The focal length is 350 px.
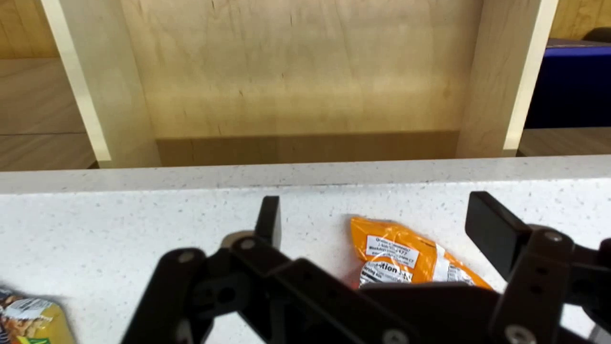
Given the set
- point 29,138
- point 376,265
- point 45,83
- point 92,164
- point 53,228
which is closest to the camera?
point 376,265

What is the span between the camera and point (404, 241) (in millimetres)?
245

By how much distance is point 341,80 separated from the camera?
36.4cm

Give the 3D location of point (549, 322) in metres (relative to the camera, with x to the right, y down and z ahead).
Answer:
(0.049, 0.031, 0.071)

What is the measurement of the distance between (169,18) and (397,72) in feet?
0.761

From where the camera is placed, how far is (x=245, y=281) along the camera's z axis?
0.108 metres

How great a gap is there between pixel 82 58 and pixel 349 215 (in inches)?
9.43

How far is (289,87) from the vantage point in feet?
1.205

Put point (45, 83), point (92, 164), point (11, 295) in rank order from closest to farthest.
point (11, 295)
point (92, 164)
point (45, 83)

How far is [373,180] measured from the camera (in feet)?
0.816

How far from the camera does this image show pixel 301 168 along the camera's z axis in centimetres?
26.9

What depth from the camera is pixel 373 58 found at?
35.4cm

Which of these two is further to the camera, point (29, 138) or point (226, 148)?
point (29, 138)

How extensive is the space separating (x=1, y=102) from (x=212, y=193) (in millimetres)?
555

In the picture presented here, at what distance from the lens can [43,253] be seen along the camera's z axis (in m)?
0.273

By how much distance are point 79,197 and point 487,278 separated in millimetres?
319

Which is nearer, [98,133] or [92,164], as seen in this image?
[98,133]

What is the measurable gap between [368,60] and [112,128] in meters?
0.251

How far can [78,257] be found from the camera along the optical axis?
27.5 cm

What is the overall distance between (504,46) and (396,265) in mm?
208

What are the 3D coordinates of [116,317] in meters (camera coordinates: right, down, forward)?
(-0.170, 0.132, 0.308)

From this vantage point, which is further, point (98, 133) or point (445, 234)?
point (98, 133)

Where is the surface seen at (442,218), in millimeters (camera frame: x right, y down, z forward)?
(99, 37, 257)
